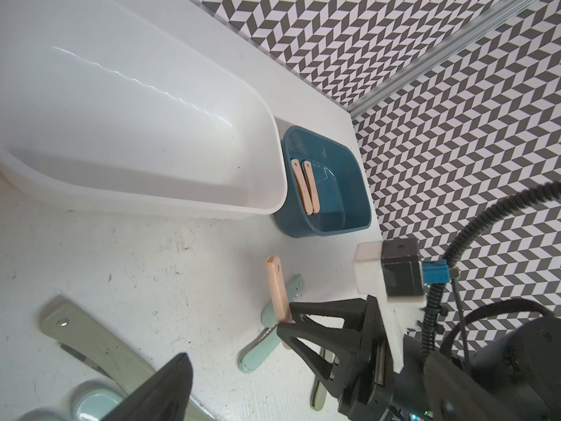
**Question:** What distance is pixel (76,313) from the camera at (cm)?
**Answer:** 18.7 cm from the camera.

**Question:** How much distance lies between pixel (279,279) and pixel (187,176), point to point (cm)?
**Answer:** They're about 16.0 cm apart.

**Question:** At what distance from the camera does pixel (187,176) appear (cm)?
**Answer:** 29.4 cm from the camera.

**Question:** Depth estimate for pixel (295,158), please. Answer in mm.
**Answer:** It's roughly 454 mm from the lens.

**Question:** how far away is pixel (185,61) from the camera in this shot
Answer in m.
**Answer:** Roughly 0.274 m from the viewpoint.

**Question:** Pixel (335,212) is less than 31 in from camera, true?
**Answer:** yes

